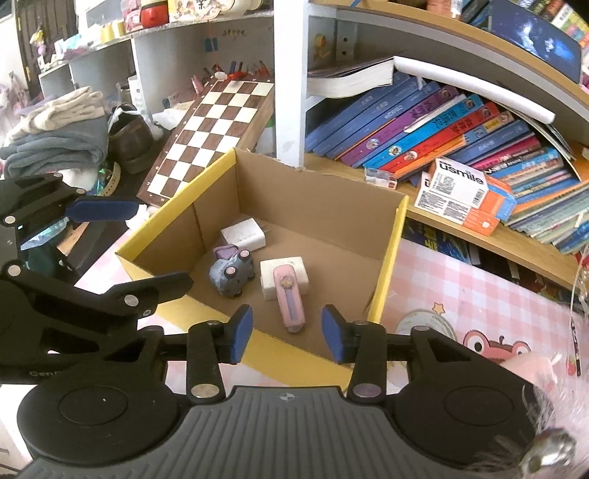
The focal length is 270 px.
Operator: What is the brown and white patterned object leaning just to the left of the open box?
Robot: A checkerboard
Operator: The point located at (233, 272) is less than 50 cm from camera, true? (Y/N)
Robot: Y.
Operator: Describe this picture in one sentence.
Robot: A black robotic gripper reaches toward an open cardboard box with a few small items in it, on a desk beside a shelf full of books.
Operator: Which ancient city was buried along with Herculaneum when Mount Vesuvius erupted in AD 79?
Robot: Pompeii
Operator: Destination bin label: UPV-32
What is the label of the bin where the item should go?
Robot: The item should go in the bin labelled UPV-32.
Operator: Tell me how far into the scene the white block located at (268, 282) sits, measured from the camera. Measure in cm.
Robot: 31.2
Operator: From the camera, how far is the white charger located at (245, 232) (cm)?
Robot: 37.0
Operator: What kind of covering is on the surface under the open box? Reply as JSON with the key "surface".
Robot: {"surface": "pink and white checked covering with cartoon designs"}
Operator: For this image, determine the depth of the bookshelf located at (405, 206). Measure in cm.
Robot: 27.4
